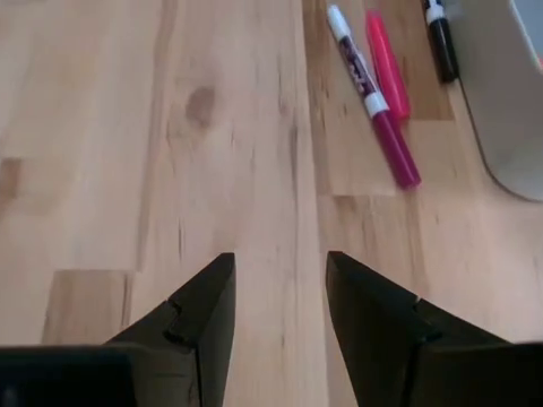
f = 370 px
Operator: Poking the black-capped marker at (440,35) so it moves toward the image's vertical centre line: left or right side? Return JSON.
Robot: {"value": "right"}
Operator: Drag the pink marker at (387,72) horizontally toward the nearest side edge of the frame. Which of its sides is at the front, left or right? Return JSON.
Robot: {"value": "right"}
